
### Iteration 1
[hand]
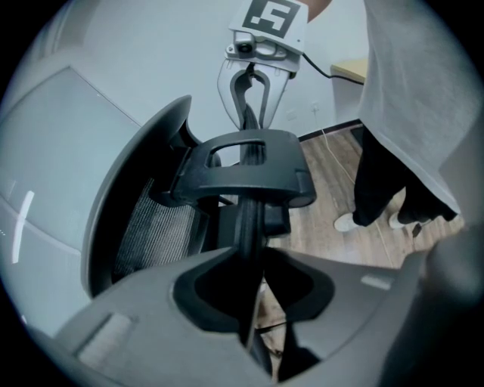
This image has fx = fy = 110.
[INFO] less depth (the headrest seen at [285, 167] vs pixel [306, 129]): the headrest seen at [285, 167]
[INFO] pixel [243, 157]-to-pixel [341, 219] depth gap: 687 mm
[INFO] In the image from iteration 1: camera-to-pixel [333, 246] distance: 753 mm
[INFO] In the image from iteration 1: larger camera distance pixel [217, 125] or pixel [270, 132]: pixel [217, 125]

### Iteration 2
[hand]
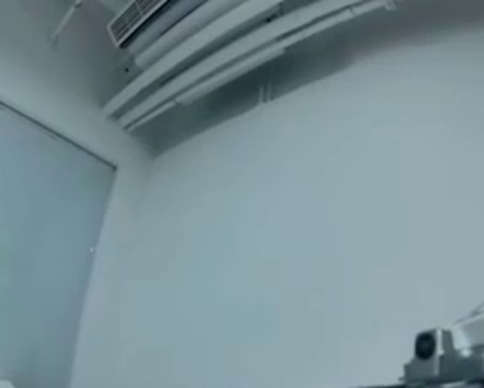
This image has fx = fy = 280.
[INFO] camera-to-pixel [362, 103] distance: 1561 mm
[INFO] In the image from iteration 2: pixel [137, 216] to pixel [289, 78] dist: 1586 mm
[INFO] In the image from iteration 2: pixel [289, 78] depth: 2000 mm
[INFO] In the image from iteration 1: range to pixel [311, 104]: 924 mm
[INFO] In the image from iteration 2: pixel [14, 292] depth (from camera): 1370 mm
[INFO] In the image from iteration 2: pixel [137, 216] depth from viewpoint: 2247 mm
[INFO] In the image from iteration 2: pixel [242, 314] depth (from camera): 1307 mm
